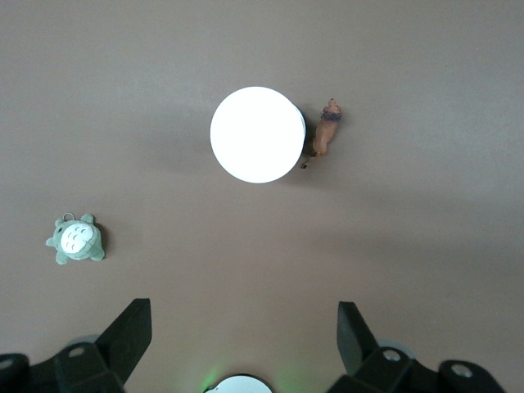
sideways + vertical offset from gripper axis to the white round disc at <257, 126>
Reply in plain English.
=> 1 millimetre to the right and 131 millimetres up.
Compute the depth of the white round disc at <257, 126> in camera coordinates. Reply in plain English.
=> About 382 millimetres.
